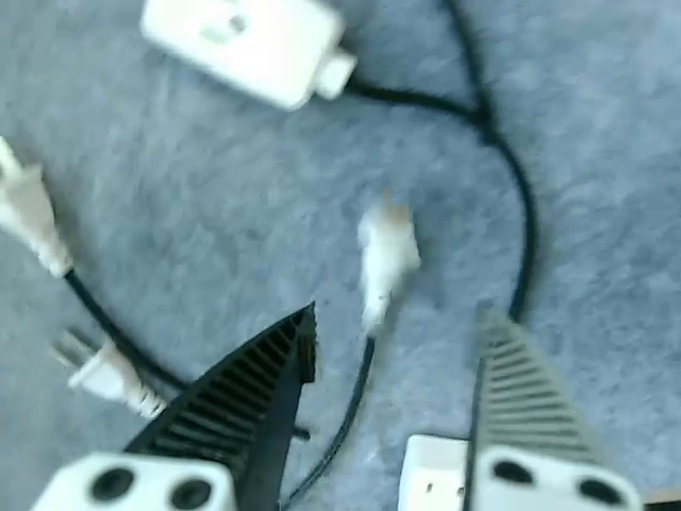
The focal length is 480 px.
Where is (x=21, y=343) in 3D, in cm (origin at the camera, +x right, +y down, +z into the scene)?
(-13.8, 3.7, 21.1)

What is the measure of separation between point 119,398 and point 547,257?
18.5cm

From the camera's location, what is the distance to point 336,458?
0.214m

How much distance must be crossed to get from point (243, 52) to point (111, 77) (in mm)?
55

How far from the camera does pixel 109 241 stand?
0.635 feet

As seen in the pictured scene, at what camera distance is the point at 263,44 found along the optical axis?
150mm

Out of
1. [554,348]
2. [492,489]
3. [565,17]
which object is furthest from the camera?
[554,348]

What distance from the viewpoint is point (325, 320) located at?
19.1 centimetres

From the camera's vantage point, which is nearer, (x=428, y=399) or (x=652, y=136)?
(x=652, y=136)

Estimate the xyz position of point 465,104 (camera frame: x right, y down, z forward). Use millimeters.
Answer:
(43, -52, 163)

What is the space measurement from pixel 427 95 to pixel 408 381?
4.36 inches

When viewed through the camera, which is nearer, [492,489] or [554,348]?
[492,489]

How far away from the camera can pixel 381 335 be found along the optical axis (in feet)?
0.626

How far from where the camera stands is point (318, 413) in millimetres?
207

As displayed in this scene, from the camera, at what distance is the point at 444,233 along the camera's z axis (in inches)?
6.85

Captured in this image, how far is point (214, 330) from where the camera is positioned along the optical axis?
20.0cm

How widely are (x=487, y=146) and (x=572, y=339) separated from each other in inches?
3.16

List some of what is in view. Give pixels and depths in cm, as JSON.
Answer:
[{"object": "white outlet socket", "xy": [246, 36], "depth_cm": 15.0}, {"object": "white two-prong plug", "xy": [385, 257], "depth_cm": 17.9}]
